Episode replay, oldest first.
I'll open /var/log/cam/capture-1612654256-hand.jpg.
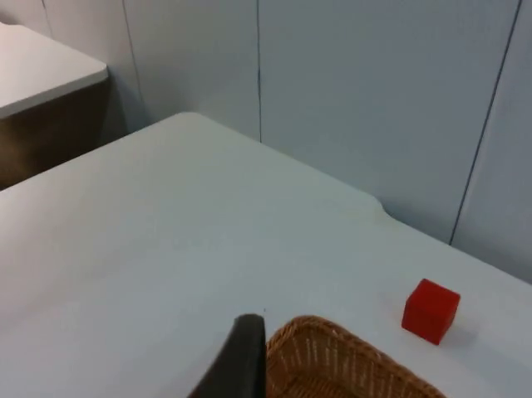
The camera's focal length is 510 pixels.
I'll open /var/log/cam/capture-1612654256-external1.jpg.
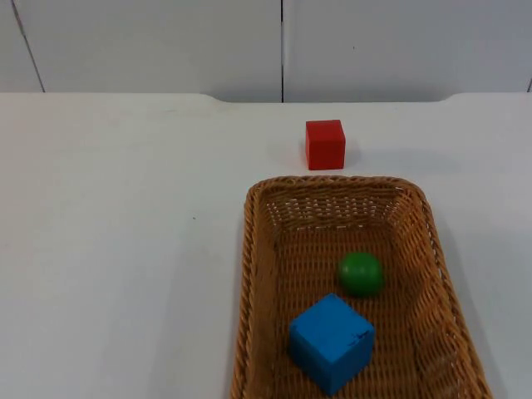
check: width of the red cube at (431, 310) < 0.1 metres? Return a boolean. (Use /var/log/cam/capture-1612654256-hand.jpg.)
true
